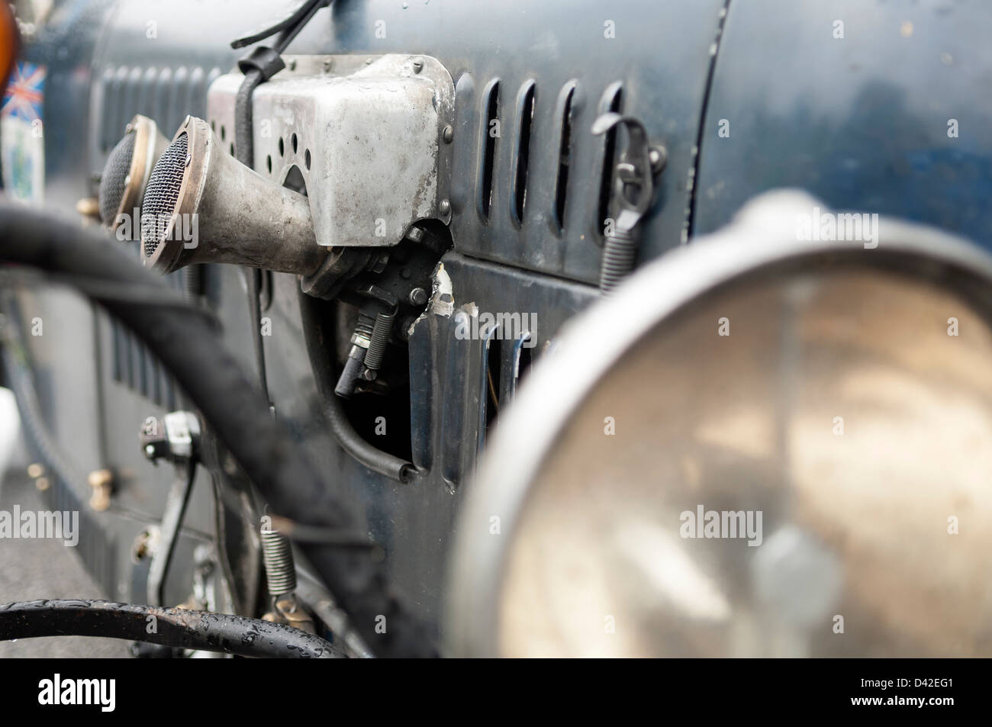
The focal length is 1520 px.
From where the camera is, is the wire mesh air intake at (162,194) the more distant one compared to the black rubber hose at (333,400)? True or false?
false

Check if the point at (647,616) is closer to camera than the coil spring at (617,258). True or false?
true

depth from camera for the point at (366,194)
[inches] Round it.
48 inches

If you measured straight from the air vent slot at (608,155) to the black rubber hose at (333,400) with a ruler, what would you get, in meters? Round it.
0.43 meters

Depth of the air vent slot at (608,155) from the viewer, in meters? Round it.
1.10 meters

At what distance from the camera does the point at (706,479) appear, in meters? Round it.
0.84 meters

